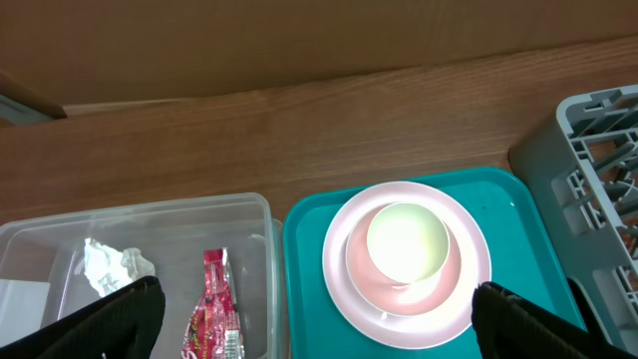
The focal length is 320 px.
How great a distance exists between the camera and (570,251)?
0.34m

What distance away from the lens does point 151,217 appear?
1.279 feet

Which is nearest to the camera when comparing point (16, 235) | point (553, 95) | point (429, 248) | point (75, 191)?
point (429, 248)

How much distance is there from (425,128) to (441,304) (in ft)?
0.77

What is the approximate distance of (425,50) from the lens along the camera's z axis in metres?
0.47

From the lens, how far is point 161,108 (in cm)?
52.9

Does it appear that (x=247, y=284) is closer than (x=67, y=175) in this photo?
Yes

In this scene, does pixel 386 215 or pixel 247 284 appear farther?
pixel 247 284

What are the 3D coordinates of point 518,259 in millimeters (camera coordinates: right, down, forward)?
(229, 91, 369)

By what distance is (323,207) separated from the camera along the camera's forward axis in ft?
1.38

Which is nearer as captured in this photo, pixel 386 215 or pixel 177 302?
pixel 386 215

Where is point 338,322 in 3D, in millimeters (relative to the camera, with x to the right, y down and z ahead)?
(21, 161, 368)

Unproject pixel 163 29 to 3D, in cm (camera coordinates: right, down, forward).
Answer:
(-20.4, -19.8, 41.9)

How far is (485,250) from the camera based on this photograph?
357 millimetres

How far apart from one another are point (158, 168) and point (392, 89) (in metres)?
0.37

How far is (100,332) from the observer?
68 millimetres

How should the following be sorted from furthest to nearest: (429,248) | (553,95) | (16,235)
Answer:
1. (553,95)
2. (16,235)
3. (429,248)

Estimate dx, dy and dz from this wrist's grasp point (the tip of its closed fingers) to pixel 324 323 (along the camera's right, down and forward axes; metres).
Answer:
(0.006, 0.130, 0.274)

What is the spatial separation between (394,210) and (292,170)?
0.607ft

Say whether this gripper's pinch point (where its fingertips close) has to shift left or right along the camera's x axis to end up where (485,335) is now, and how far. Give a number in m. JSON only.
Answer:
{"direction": "right", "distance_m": 0.047}

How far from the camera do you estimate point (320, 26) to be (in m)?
0.42

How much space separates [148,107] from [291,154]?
271 millimetres

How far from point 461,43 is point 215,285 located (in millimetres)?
458

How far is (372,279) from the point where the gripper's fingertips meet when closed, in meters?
0.27

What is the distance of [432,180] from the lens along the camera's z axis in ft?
1.34

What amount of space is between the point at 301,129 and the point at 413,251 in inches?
10.10

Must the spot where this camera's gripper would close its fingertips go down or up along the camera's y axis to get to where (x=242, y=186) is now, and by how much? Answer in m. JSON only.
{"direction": "up", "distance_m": 0.025}
